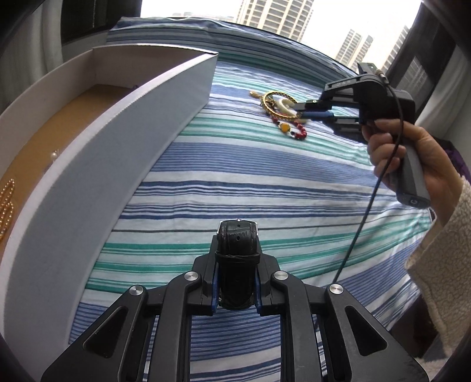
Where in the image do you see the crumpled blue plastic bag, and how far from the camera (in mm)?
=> Not visible
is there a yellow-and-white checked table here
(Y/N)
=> N
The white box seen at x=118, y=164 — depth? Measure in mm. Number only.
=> 132
